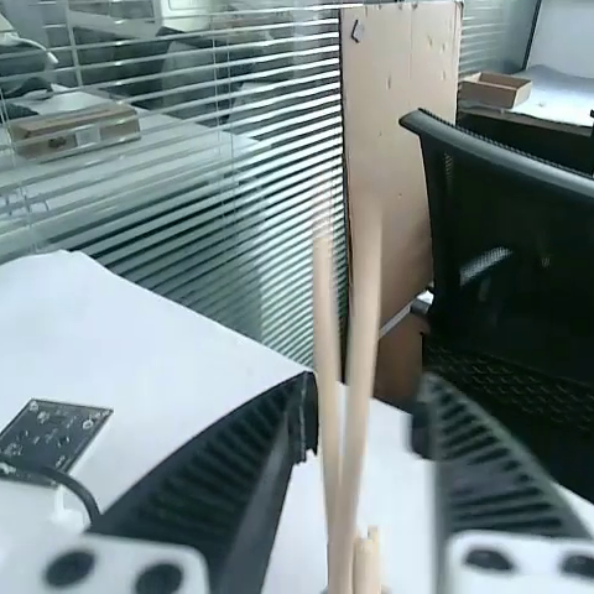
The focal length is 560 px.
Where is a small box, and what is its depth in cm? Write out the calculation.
Position in the image: (53, 135)
Edges: (13, 142), (137, 120)
Size in the image = sqrt((137 - 13)^2 + (142 - 120)^2) = 126 px
True size ≈ 17.0 cm
Depth = focal length * true size / size in the image = 560 * 17.0 / 126 = 75.6 cm
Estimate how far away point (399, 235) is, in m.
1.310
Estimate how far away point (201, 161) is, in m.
0.918
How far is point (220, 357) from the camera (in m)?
0.522
